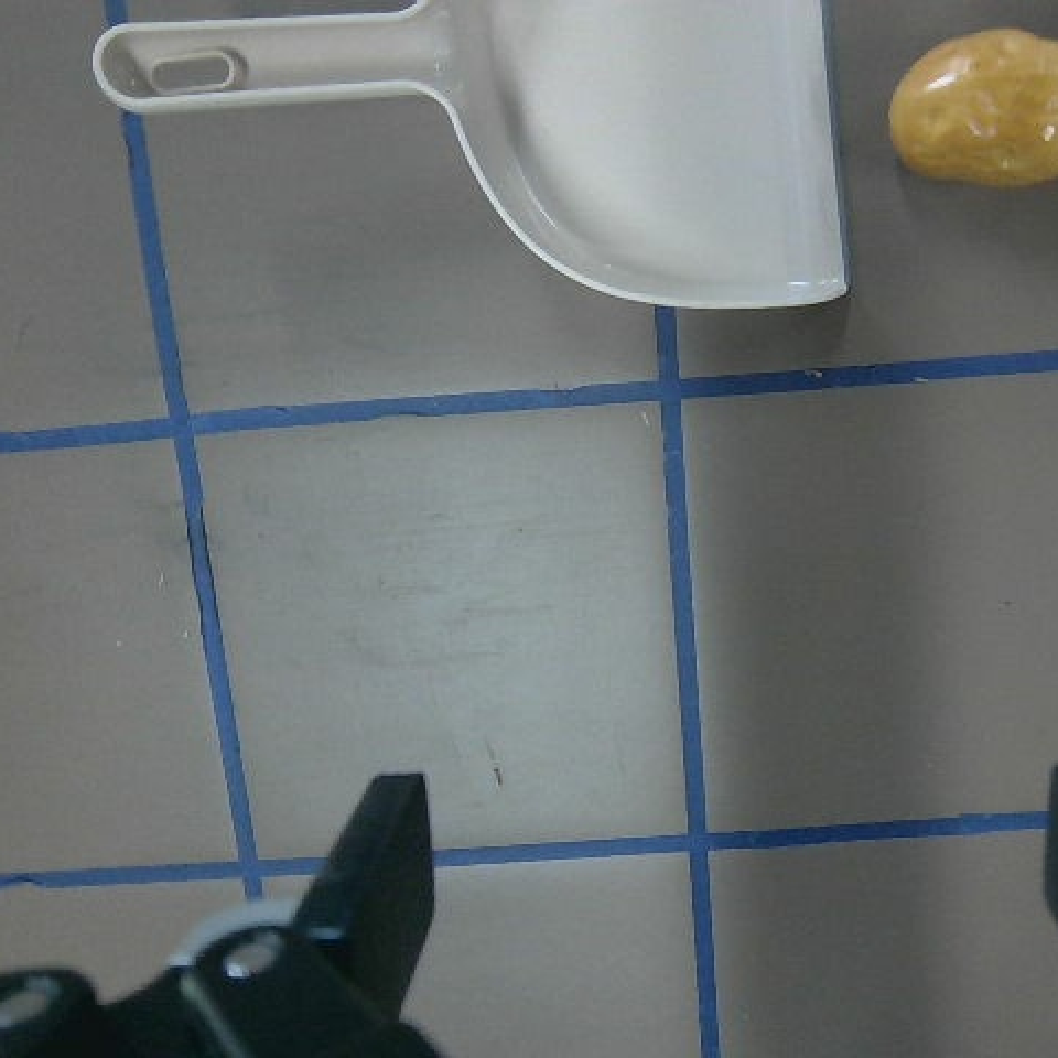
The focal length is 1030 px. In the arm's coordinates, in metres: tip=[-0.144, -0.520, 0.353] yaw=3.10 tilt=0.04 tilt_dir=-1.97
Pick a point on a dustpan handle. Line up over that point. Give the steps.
Dustpan handle: at (221, 65)
Spot straight below the gripper: (695, 482)
Gap right in the image ≈ -0.182 m
Gap up in the image ≈ 0.177 m
Image right, in the arm's axes = (cos(yaw), sin(yaw)) = (cos(3.10), sin(3.10)) = (-0.999, 0.042)
Image up, in the arm's axes = (-sin(yaw), cos(yaw)) = (-0.042, -0.999)
Move = gap right × image right + gap up × image up = -0.182 × (-0.999, 0.042) + 0.177 × (-0.042, -0.999) = (0.174, -0.184) m
Target = tip + move = (-0.144, -0.520) + (0.174, -0.184) = (0.030, -0.704) m
Length of the move = √(0.174² + (-0.184)²) = 0.253 m
Lined up already (within 0.02 m)? 0.253 ≥ 0.02, so no
